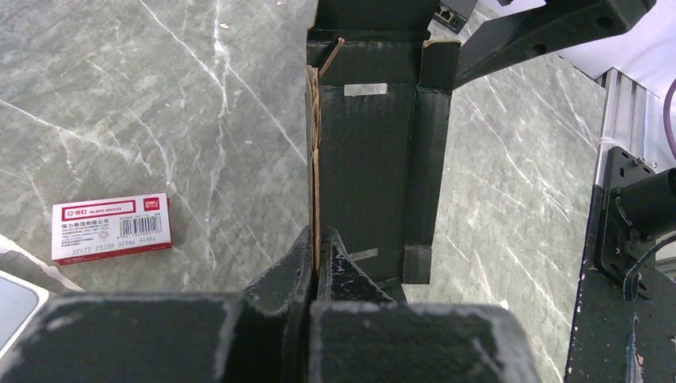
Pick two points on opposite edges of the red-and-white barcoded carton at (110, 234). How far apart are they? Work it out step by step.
Real span ≈ 4.0 cm
Edges: (106, 199), (113, 256)
Span in pixels = √((113 − 106)² + (256 − 199)²) = 57 px
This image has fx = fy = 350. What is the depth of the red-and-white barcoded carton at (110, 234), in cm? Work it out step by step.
Depth = focal length × real span / span in pixels = 350 × 4.0 / 57 = 24.6 cm
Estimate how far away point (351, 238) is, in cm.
25.1
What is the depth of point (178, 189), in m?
0.268
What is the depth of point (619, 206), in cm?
39.4
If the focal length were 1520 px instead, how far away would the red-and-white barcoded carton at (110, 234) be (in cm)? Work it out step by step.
Depth = focal length × real span / span in pixels = 1520 × 4.0 / 57 = 106.7 cm
